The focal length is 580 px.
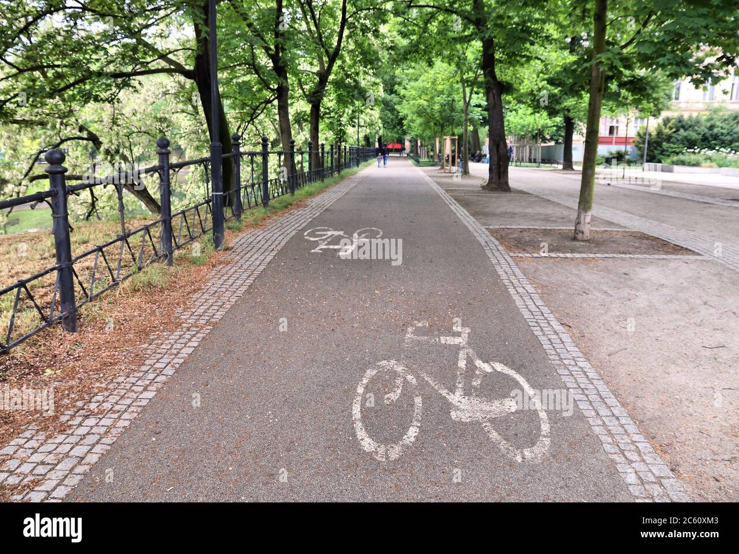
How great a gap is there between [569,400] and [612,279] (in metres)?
4.27

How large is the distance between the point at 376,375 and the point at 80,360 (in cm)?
269

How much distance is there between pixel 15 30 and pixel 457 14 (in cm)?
1335

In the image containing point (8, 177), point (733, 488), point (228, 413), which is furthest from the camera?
point (8, 177)

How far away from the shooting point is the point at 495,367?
16.9 ft

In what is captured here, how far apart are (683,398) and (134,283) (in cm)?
620

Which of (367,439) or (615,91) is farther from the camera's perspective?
(615,91)

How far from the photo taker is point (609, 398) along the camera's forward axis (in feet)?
15.2

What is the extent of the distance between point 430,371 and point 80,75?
14.4 m

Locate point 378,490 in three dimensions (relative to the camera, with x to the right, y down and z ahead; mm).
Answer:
(54, 1244, 3351)

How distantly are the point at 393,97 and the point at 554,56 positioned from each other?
3926cm

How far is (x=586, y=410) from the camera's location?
14.4ft

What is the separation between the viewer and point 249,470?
3551mm

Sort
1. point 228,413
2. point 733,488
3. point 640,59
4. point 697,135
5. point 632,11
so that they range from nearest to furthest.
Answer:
1. point 733,488
2. point 228,413
3. point 640,59
4. point 632,11
5. point 697,135

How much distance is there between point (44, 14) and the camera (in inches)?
546

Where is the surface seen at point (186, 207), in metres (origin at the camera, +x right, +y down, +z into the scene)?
(-3.28, -1.25, 10.31)

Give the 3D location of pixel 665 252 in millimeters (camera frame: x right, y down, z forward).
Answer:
(5232, -435, 10151)

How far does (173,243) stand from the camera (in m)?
9.59

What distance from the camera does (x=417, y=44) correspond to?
22527 millimetres

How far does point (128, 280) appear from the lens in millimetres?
7457

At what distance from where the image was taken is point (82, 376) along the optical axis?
16.1 feet

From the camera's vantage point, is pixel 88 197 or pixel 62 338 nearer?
pixel 62 338
